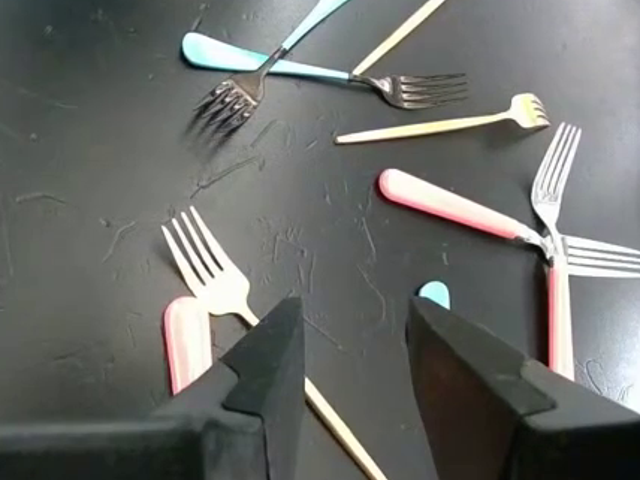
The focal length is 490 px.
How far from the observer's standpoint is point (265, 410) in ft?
0.205

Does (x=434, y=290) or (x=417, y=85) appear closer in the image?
(x=434, y=290)

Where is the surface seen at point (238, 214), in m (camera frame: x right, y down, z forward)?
(-0.040, -0.013, 0.239)

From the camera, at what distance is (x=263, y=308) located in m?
0.233

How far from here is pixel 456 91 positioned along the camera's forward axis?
0.329 m

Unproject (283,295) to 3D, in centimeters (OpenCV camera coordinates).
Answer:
(-1.8, 2.7, 23.9)

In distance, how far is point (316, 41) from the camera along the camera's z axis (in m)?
0.288

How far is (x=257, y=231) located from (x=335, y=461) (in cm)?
11.6

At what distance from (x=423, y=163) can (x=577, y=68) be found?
199 millimetres

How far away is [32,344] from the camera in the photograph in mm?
187

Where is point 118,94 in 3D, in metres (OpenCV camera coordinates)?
(-0.095, -0.069, 0.228)

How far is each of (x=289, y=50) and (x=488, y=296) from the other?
18.6 cm

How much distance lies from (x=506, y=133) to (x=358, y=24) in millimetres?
126

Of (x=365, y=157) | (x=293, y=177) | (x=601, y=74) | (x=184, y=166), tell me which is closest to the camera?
(x=184, y=166)

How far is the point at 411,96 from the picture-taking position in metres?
0.309

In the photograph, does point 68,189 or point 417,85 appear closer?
point 68,189

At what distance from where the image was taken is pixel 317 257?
9.95 inches

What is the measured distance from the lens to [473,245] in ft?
0.989

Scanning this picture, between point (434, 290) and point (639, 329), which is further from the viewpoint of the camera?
point (639, 329)

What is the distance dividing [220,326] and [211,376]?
15.5 cm

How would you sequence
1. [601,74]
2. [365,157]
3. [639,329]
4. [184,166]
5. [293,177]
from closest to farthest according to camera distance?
[184,166], [293,177], [365,157], [639,329], [601,74]

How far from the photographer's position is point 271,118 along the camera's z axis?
261 mm

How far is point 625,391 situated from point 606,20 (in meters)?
0.321
